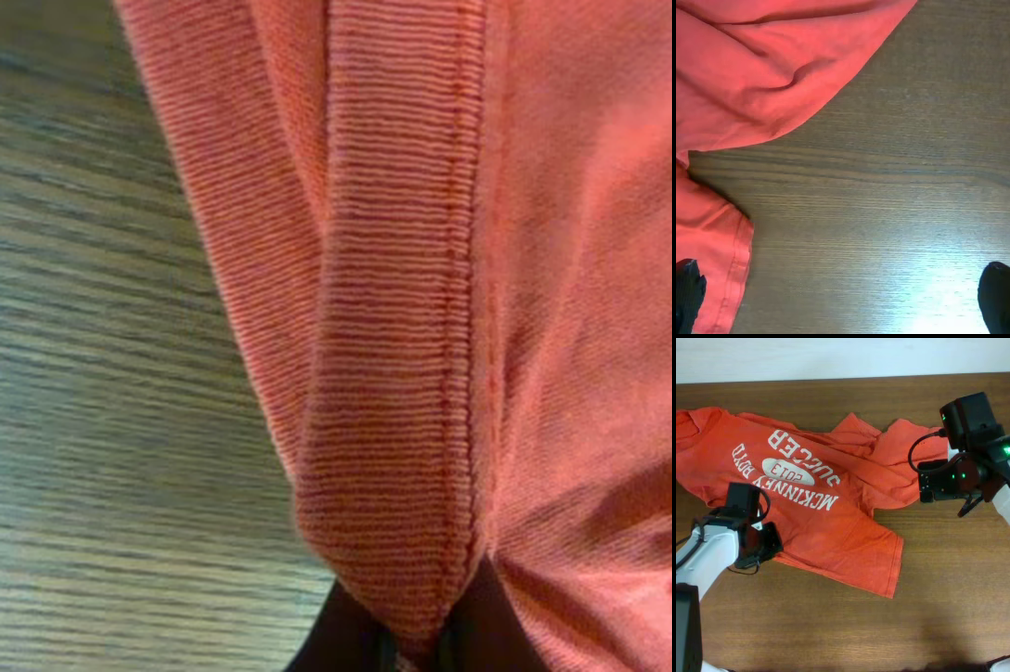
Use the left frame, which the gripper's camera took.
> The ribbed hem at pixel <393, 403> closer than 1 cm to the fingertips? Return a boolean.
False
